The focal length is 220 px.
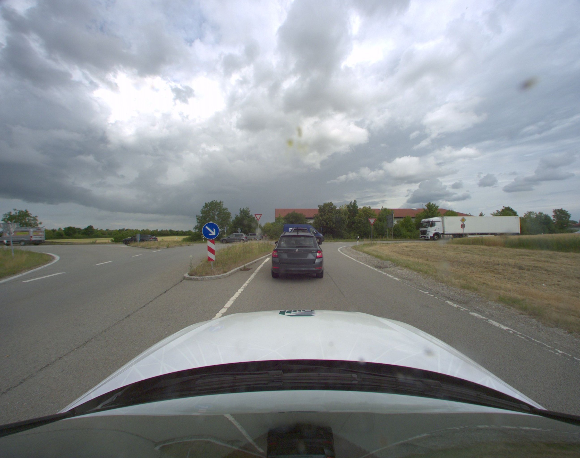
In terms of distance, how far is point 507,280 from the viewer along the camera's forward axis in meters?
6.86

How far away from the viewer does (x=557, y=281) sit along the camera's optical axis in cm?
676

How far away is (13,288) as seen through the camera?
6.29 meters

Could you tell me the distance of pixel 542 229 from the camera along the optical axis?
4894 centimetres

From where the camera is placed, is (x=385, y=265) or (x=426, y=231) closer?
(x=385, y=265)

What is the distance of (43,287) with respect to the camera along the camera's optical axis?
6317 millimetres

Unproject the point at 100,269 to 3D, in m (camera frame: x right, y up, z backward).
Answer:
(-8.30, -1.75, -9.29)

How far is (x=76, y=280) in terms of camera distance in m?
7.17

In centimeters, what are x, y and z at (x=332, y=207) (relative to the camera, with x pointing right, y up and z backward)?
(843, 429, -4710)

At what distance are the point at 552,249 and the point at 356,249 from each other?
13.3 m

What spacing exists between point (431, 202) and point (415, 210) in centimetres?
2845

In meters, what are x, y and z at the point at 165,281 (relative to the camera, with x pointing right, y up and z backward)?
(-3.87, -1.60, -6.53)

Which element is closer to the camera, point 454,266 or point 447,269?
point 447,269

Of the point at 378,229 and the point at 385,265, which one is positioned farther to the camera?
the point at 378,229

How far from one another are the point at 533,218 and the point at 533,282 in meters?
69.3

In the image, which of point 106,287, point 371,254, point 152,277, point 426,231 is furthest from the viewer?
point 426,231

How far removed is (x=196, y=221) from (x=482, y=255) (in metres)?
45.2

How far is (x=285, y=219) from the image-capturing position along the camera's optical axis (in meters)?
54.1

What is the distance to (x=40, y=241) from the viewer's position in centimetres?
3186

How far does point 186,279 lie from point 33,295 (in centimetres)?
350

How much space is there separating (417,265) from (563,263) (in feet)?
23.1

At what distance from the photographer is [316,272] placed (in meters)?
6.21

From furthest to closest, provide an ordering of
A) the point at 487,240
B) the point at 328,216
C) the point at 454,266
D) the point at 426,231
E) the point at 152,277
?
the point at 328,216, the point at 426,231, the point at 487,240, the point at 454,266, the point at 152,277
